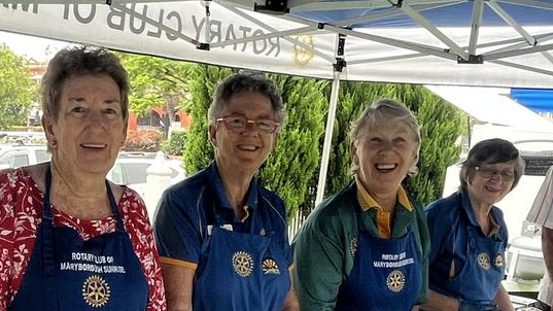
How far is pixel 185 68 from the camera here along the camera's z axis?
699 inches

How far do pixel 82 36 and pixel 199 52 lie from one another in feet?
3.11

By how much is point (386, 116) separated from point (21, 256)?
1453 mm

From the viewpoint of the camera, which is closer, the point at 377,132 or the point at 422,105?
the point at 377,132

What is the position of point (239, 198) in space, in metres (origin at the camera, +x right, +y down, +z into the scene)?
(-0.13, 0.15, 2.32)

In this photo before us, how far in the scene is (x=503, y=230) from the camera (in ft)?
11.2

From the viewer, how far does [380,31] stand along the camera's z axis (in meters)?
5.45

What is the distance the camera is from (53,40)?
11.8 feet

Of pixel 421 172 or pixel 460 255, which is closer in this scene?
pixel 460 255

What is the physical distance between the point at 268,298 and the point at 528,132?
33.5ft

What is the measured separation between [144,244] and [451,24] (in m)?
3.83

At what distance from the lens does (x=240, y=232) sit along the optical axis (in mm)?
2225

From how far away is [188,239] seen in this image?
2115 millimetres

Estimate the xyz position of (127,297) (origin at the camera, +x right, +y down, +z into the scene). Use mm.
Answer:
(-379, 360, 1677)

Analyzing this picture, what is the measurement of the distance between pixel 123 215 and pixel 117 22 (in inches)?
89.5

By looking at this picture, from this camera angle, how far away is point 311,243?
2404 millimetres

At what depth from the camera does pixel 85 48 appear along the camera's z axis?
70.3 inches

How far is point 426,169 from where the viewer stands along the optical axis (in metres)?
11.2

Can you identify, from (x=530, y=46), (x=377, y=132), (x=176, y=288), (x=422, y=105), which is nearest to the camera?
(x=176, y=288)

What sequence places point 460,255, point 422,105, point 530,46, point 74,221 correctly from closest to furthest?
point 74,221
point 460,255
point 530,46
point 422,105

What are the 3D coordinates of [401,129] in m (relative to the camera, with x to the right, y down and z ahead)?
(0.43, -0.09, 2.53)

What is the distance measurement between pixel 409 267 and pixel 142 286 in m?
1.19
